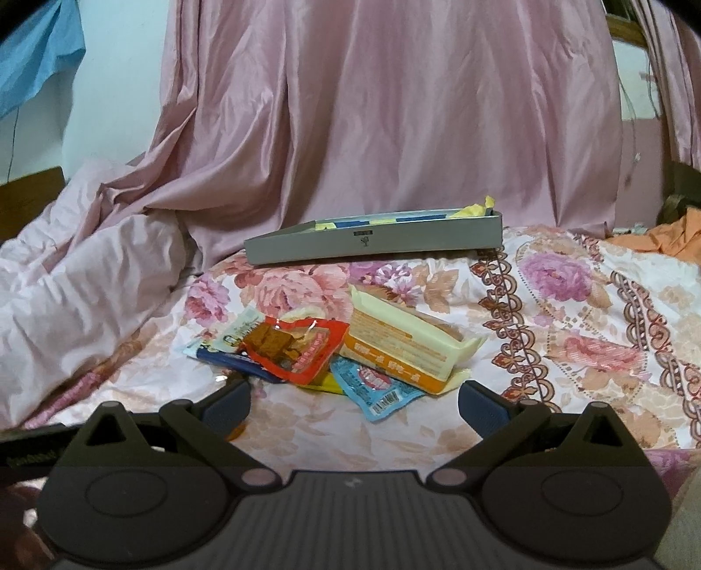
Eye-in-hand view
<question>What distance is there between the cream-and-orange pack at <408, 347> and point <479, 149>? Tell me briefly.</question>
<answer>Around 528 millimetres, point to point.</answer>
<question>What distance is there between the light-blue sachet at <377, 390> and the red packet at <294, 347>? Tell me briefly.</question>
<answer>Around 109 millimetres, point to point.</answer>
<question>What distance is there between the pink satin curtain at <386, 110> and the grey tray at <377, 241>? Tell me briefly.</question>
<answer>Around 399 millimetres, point to point.</answer>
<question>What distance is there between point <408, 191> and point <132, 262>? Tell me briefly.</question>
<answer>Around 547 millimetres, point to point.</answer>
